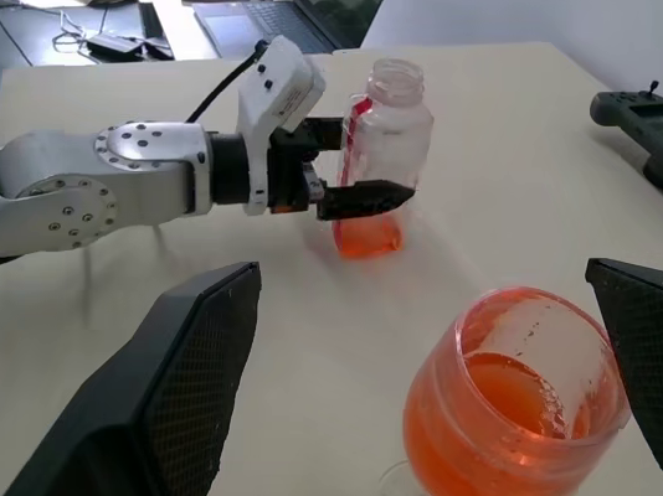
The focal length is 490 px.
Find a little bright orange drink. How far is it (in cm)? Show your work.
Location: (364, 236)
Edges: (335, 242), (401, 231)
Apparent size = √((401 - 335)² + (242 - 231)²) = 67 px
True size ≈ 5.6 cm
Depth = focal length × true size / apparent size = 490 × 5.6 / 67 = 41.0 cm
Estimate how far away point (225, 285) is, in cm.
8.4
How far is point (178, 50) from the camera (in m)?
0.98
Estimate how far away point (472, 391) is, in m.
0.16
